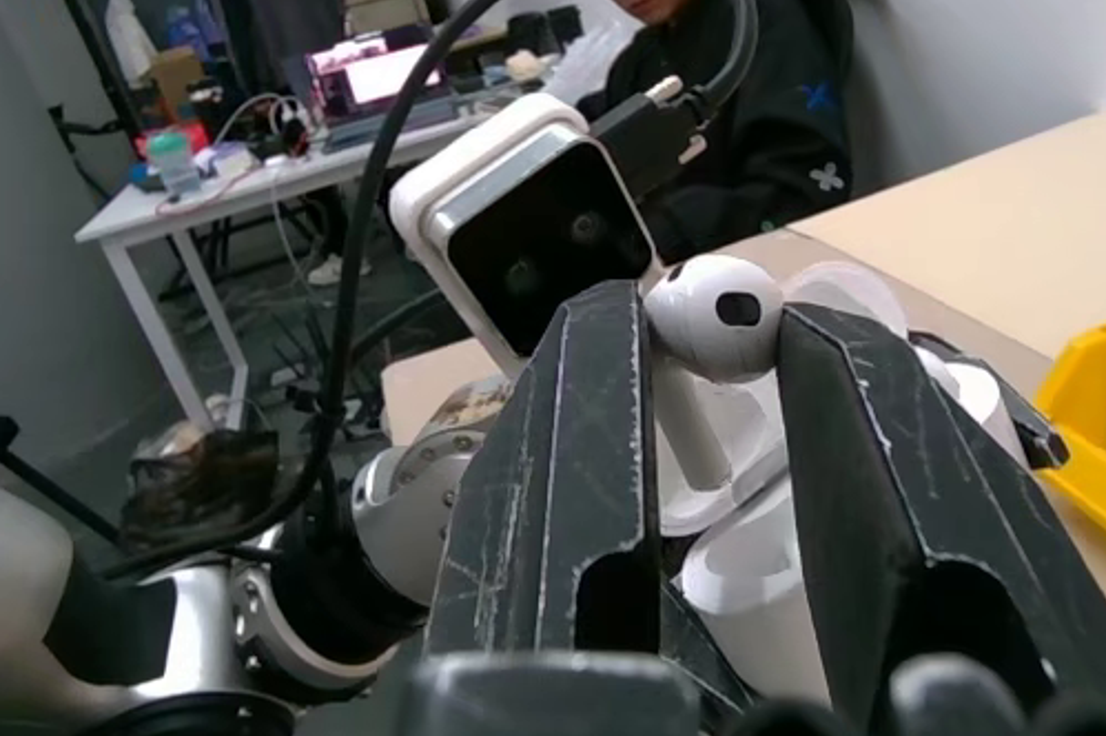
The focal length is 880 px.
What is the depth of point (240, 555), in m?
0.304
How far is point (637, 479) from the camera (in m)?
0.063
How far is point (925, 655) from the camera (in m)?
0.063
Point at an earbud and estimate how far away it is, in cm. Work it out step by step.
Position in the image: (717, 304)
Endpoints: (713, 256), (713, 380)
Size in pixels = 380 − 256 = 124 px
Actual size ≈ 1.5 cm
Distance = focal length × actual size / size in pixels = 880 × 1.5 / 124 = 10.6 cm
